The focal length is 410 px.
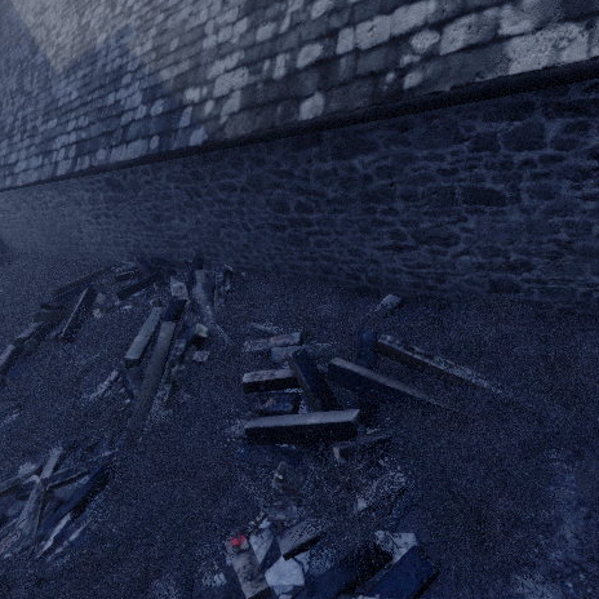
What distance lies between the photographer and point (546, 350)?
415cm

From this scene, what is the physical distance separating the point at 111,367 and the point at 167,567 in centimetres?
388

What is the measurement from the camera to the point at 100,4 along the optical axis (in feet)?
27.5

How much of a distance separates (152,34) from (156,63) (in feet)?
2.19

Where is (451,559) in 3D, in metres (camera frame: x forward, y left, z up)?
(3.23, -1.14, -1.94)

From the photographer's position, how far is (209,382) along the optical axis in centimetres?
566

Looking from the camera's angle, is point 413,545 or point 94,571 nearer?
point 413,545

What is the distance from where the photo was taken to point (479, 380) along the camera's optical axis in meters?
4.14

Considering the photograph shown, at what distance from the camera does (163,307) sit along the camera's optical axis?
7821 millimetres

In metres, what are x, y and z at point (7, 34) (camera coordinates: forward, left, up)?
(12.98, 9.46, 8.62)

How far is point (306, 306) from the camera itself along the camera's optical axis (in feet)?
20.9

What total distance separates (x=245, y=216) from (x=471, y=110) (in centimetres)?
380

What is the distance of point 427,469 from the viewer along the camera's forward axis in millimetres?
3847

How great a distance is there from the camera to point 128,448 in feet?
17.9

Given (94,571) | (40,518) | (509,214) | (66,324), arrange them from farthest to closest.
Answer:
(66,324), (40,518), (94,571), (509,214)

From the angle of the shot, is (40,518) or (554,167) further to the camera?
(40,518)

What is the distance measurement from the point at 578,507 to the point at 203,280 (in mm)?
6240

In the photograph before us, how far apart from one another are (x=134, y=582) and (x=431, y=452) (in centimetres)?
302

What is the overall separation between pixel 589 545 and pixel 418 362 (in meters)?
1.93

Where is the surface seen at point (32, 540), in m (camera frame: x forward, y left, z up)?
(5.03, 3.08, -2.76)

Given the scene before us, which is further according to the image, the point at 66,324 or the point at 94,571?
the point at 66,324

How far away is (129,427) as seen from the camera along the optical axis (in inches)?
224

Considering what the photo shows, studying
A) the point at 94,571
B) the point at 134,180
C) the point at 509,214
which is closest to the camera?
the point at 509,214
